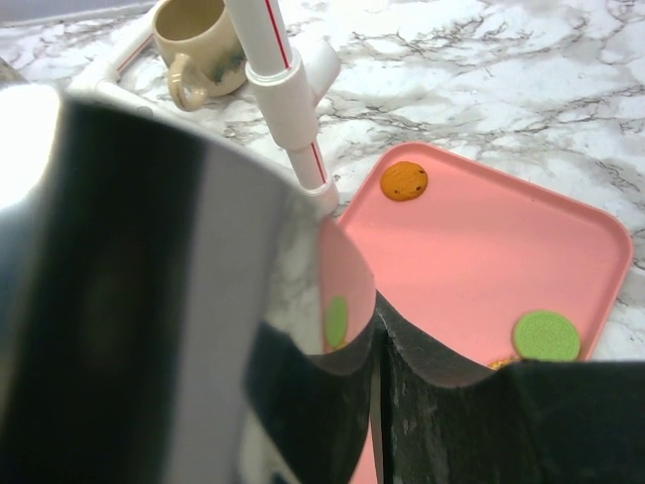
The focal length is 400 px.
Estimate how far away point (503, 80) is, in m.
0.406
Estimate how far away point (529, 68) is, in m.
0.406
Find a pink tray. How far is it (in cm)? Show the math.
Location: (491, 247)
Edge pixels: (346, 211), (608, 313)
Size in pixels = sqrt((608 - 346)**2 + (313 - 211)**2) = 281 px
Physical size ~ 22.1 cm
Distance from the camera = focal length * physical size / size in pixels = 400 * 22.1 / 281 = 31.5 cm
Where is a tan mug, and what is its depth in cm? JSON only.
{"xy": [198, 70], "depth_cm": 41.2}
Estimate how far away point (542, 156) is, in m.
0.363
